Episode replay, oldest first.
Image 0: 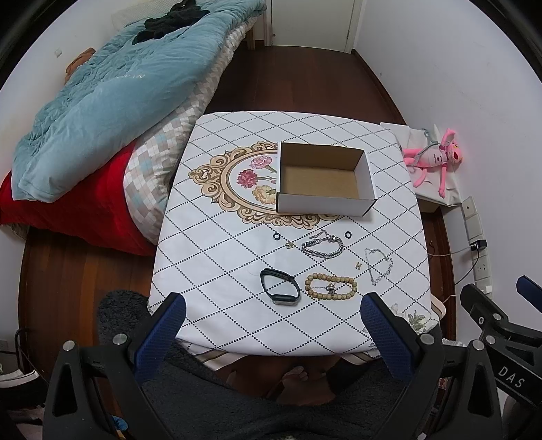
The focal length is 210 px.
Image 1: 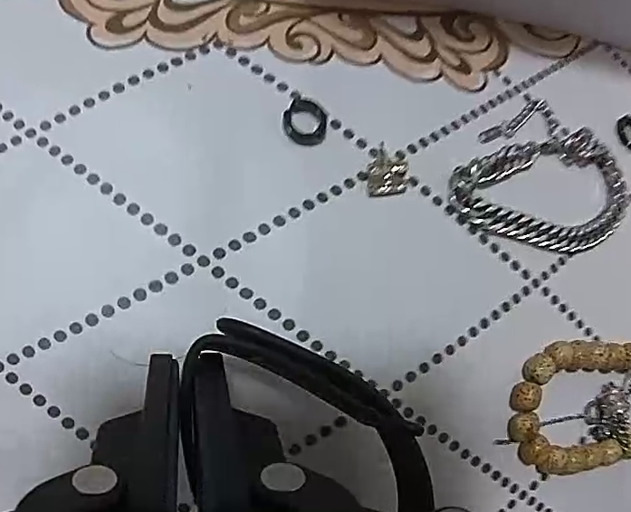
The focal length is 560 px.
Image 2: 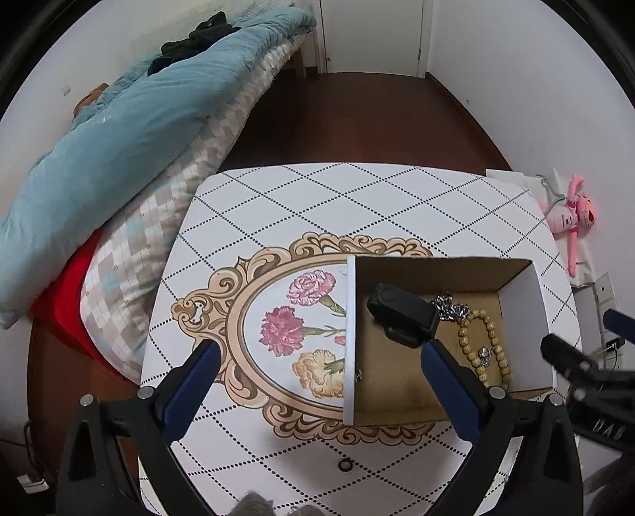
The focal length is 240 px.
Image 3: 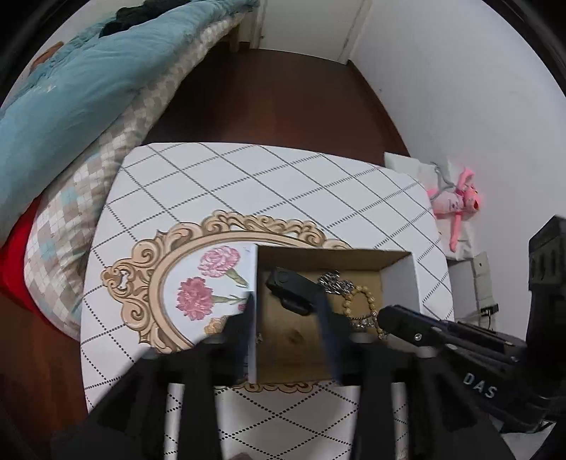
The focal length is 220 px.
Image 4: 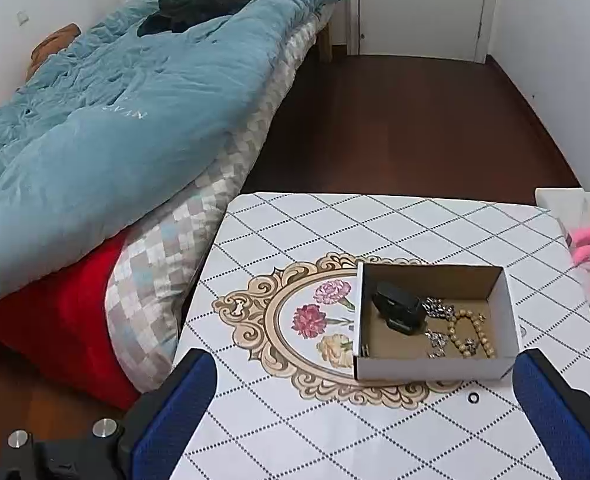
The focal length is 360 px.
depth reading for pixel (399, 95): 172.0 centimetres
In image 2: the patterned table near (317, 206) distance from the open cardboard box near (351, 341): 19.0 centimetres
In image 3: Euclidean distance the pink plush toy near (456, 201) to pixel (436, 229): 47.2 centimetres
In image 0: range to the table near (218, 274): 36.1 centimetres
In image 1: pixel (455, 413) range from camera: 15.9 centimetres
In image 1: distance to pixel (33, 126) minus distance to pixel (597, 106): -5.4 centimetres
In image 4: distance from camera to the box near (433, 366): 33.4 centimetres
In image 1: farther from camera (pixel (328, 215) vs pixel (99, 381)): pixel (328, 215)
